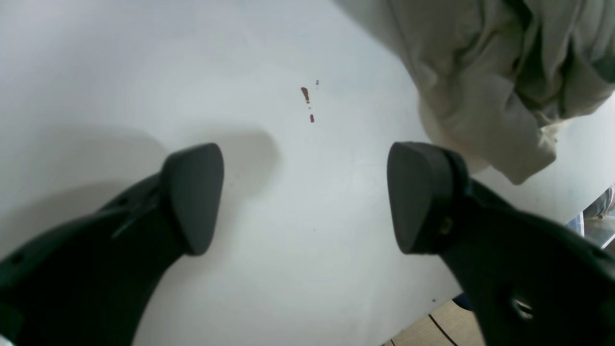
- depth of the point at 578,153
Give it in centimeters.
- Looks like 25.6 centimeters.
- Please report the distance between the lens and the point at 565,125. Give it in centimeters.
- 24.6 centimeters, roughly.
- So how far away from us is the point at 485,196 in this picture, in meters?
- About 0.069 meters.
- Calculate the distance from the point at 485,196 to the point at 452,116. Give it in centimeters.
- I get 16.1 centimeters.
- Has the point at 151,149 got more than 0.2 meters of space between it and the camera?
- No.
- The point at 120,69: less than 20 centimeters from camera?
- Yes.
